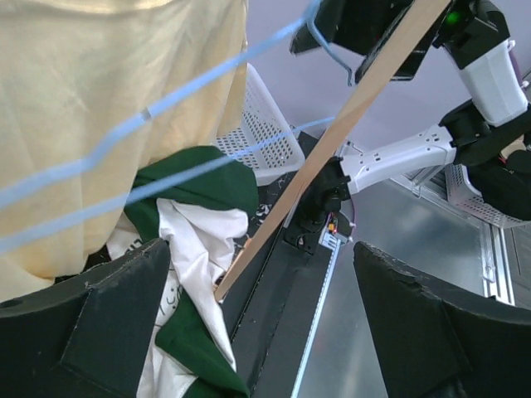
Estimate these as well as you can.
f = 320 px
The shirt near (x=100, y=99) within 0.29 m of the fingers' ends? yes
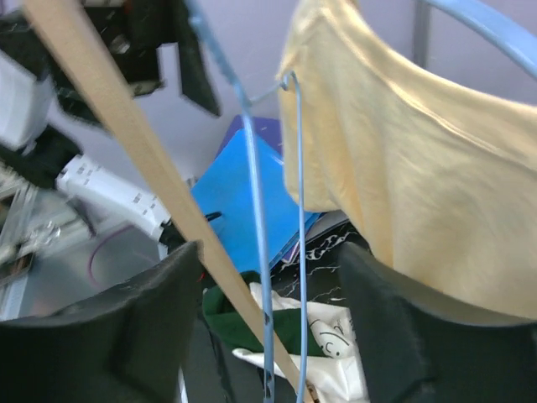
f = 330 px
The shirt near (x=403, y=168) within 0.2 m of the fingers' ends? yes
